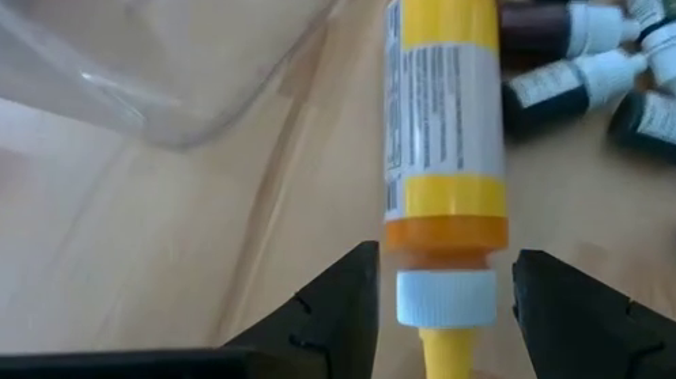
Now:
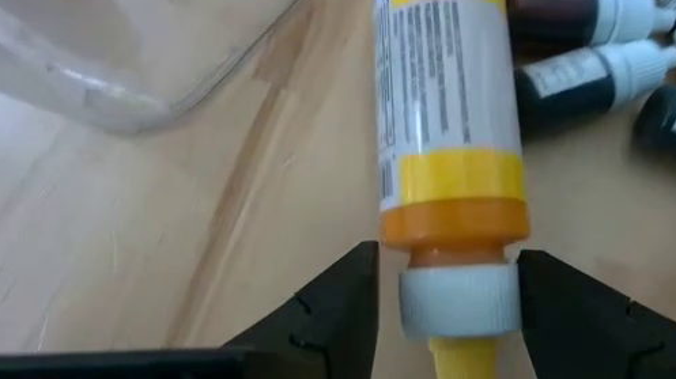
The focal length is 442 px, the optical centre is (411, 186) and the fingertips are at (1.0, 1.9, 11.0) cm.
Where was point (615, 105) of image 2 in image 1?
[590, 109]
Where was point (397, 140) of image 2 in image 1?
[403, 163]
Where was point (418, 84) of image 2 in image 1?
[422, 118]
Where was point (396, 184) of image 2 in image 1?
[400, 199]
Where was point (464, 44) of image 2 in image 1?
[462, 85]
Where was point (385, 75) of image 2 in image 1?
[394, 106]
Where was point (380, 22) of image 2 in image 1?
[391, 57]
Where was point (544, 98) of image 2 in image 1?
[527, 107]
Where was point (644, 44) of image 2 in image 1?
[613, 54]
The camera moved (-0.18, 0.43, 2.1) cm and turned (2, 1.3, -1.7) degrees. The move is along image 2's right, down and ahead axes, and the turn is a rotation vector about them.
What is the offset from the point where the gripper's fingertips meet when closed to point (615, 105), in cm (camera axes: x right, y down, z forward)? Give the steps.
In image 1: (590, 109)
Lens distortion: small
Corrected for the turn = (590, 109) rotated by (-2, -1.3, 1.7) degrees = (579, 131)
Shift in x = 579 - 615 = -36 px
Pixels from centre = 579 - 411 = 168 px
Depth = (focal length * move right - pixels from centre * move ahead) / shift = (442 * (-0.18) - 168 * 2.1) / (-36) = (-79.56 - 352.8) / (-36) = -432.36 / (-36) = 12.0 cm
Right of the camera = (x - centre x) * depth / focal length = (615 - 411) * 12.0 / 442 = 5.5 cm
Down from the camera = (y - centre y) * depth / focal length = (105 - 186) * 12.0 / 442 = -2.2 cm
Offset = (right, down, depth) - fingertips = (5.5, -2.2, 12.0) - (1.0, 1.9, 11.0) = (4.5, -4.1, 1.0) cm
Between the fingers? no
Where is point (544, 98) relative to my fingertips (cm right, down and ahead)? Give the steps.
In image 1: (527, 107)
Lens distortion: small
Corrected for the turn = (527, 107) rotated by (-2, -1.3, 1.7) degrees = (518, 127)
Shift in y = 127 - 98 = 29 px
Pixels from centre = 127 - 186 = -59 px
Depth = (focal length * move down - pixels from centre * move ahead) / shift = (442 * 0.43 - (-59) * 2.1) / 29 = (190.06 - (-123.9)) / 29 = 313.96 / 29 = 10.8 cm
Right of the camera = (x - centre x) * depth / focal length = (544 - 411) * 10.8 / 442 = 3.2 cm
Down from the camera = (y - centre y) * depth / focal length = (98 - 186) * 10.8 / 442 = -2.2 cm
Offset = (right, down, depth) - fingertips = (3.2, -2.2, 10.8) - (1.0, 1.9, 11.0) = (2.2, -4.1, -0.2) cm
Between the fingers? no
